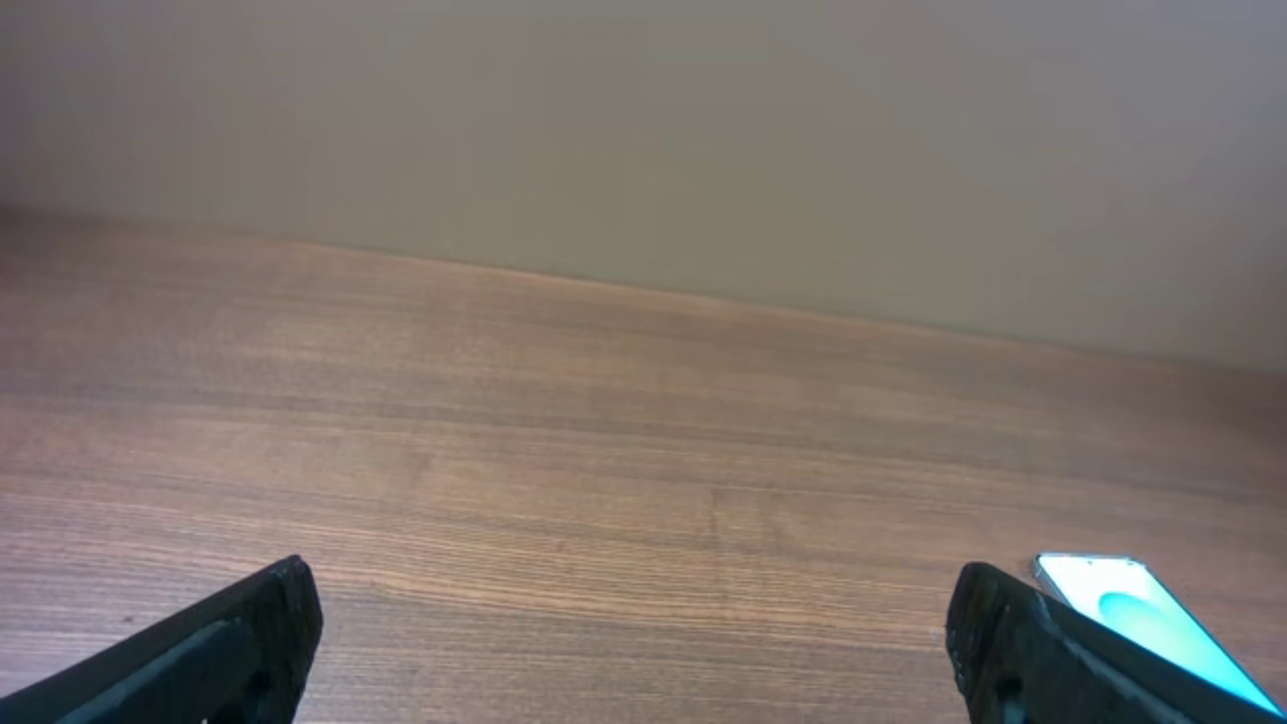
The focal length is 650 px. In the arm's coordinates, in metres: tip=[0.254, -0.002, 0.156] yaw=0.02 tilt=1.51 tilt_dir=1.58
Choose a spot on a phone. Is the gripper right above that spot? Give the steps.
Phone: at (1111, 590)
Spot straight below the gripper: below the image
Gap right in the image ≈ 0.282 m
Gap up in the image ≈ 0.176 m
Image right, in the arm's axes = (cos(yaw), sin(yaw)) = (cos(0.02), sin(0.02)) = (1.000, 0.020)
Image up, in the arm's axes = (-sin(yaw), cos(yaw)) = (-0.020, 1.000)
Move = gap right * image right + gap up * image up = 0.282 * (1.000, 0.020) + 0.176 * (-0.020, 1.000) = (0.278, 0.182) m
Target = tip + move = (0.254, -0.002) + (0.278, 0.182) = (0.532, 0.180) m
Length of the move = sqrt(0.278^2 + 0.182^2) = 0.332 m
Lined up (within 0.02 m)? 0.332 >= 0.02, so no
